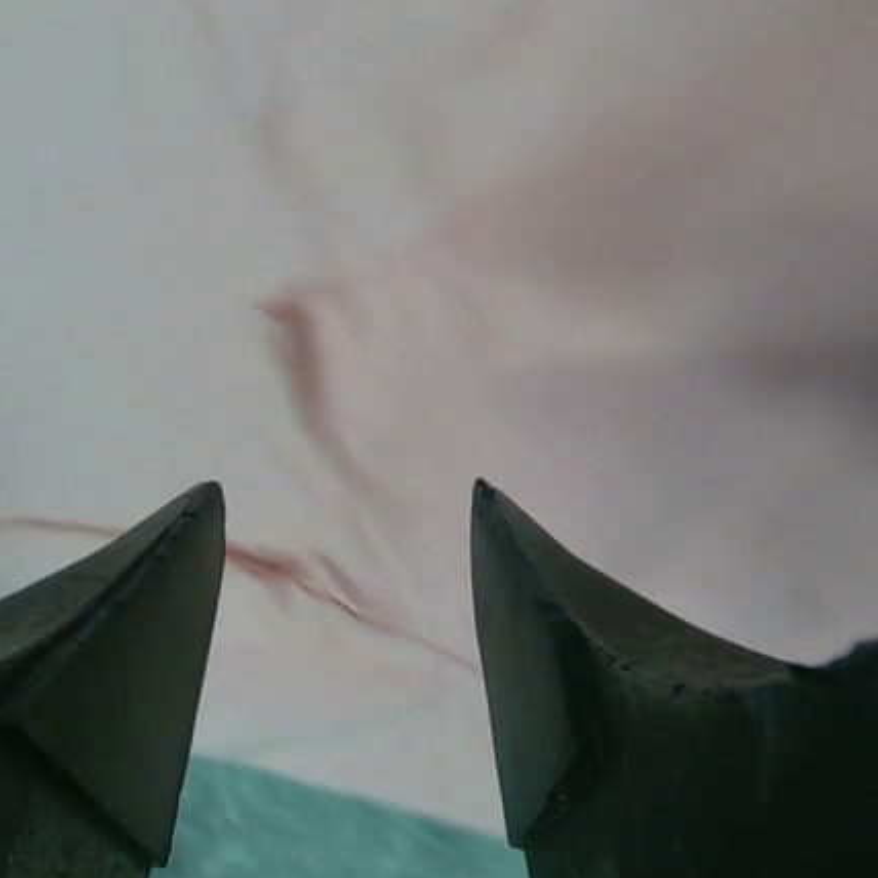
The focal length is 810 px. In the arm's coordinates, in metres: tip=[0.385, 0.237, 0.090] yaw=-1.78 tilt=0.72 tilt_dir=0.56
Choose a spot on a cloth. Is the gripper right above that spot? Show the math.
Cloth: at (345, 218)
Spot straight below the gripper: (508, 382)
Gap right in the image ≈ -0.048 m
Gap up in the image ≈ 0.038 m
Image right, in the arm's axes = (cos(yaw), sin(yaw)) = (cos(-1.78), sin(-1.78)) = (-0.208, -0.978)
Image up, in the arm's axes = (-sin(yaw), cos(yaw)) = (0.978, -0.208)
Move = gap right × image right + gap up × image up = -0.048 × (-0.208, -0.978) + 0.038 × (0.978, -0.208) = (0.047, 0.039) m
New position = tip + move = (0.385, 0.237) + (0.047, 0.039) = (0.432, 0.276) m
Distance to move = √(0.047² + 0.039²) = 0.061 m
Lined up (within 0.02 m)? 0.061 ≥ 0.02, so no
